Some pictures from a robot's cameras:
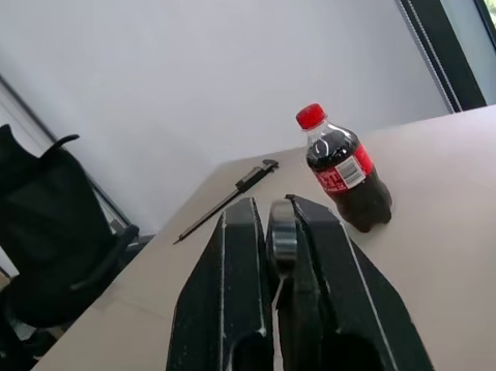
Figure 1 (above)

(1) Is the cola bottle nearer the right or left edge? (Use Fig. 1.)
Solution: Right
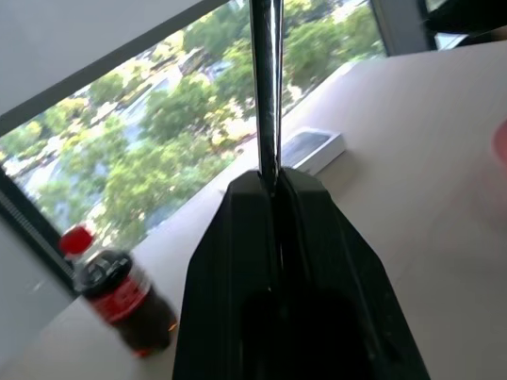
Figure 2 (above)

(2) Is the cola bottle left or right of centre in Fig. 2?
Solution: Left
